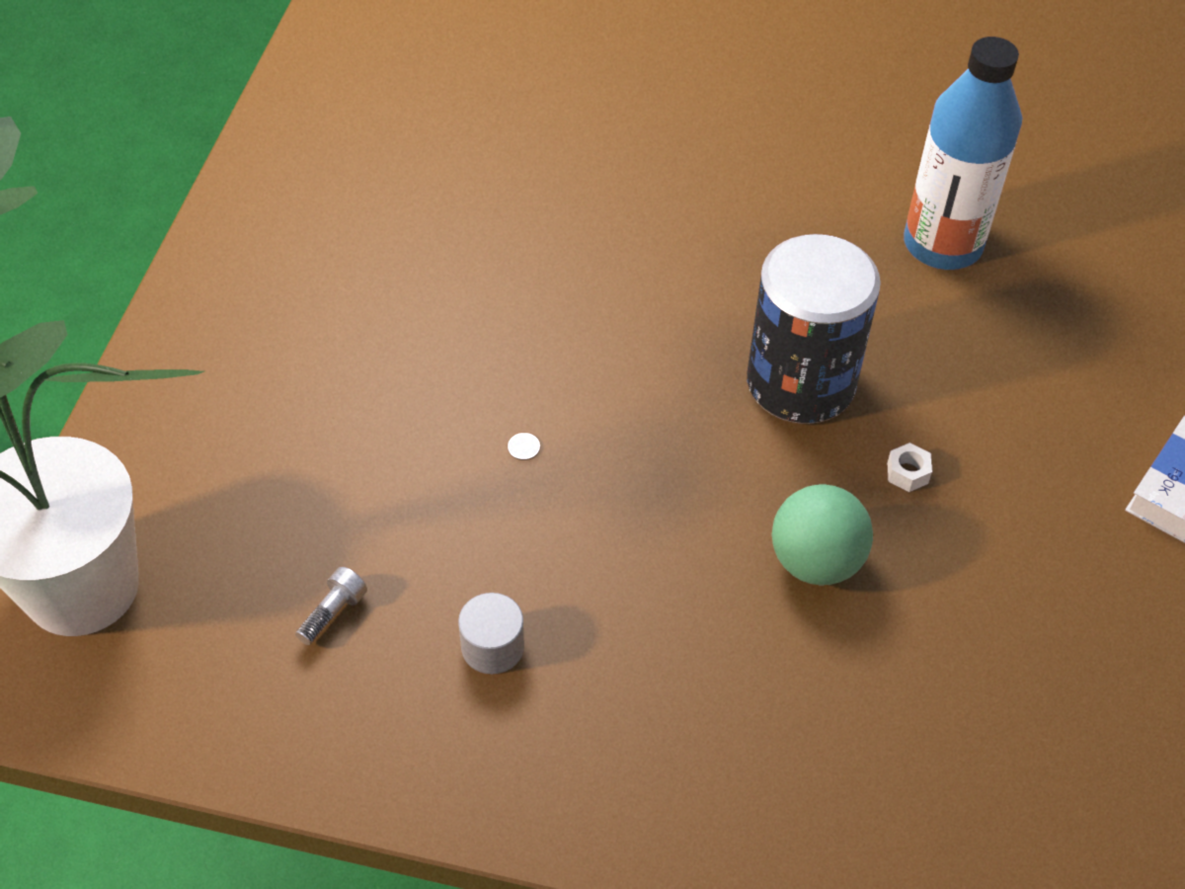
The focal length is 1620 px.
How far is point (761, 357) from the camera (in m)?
1.043
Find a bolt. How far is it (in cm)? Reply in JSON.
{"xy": [338, 596], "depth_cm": 97.0}
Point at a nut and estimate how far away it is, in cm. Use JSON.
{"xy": [912, 458], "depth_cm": 105.0}
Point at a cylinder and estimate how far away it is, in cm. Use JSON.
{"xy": [492, 633], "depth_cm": 94.0}
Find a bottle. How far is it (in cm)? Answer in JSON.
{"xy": [966, 160], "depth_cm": 107.3}
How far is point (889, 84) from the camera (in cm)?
127.3
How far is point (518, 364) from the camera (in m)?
1.100
